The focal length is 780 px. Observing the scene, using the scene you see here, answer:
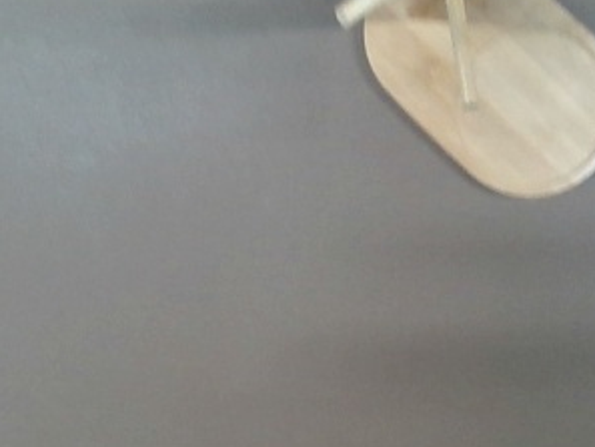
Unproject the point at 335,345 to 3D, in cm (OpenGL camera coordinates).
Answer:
(3.1, -10.0, -62.6)

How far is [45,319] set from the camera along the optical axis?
2.050ft

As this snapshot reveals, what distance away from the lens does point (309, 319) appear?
62.4cm

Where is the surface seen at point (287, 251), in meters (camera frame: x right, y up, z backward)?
(-0.008, -0.023, -0.619)

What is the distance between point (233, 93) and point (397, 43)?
130 millimetres

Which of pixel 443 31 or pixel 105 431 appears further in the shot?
pixel 105 431

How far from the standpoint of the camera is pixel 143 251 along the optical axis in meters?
0.620

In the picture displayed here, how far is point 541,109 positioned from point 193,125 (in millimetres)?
268

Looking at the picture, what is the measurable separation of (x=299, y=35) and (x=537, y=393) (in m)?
0.345

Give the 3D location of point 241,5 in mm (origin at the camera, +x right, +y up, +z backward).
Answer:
(-43, 165, -602)

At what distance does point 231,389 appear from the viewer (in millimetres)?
630

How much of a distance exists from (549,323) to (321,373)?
18.9 cm

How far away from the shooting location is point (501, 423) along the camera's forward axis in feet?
2.072

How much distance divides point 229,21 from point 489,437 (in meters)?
0.394

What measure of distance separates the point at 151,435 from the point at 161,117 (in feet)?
0.853

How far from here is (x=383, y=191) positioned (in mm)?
615

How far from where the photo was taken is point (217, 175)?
2.013 ft

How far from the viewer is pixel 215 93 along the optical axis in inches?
23.93

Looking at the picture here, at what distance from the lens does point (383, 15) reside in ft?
1.946
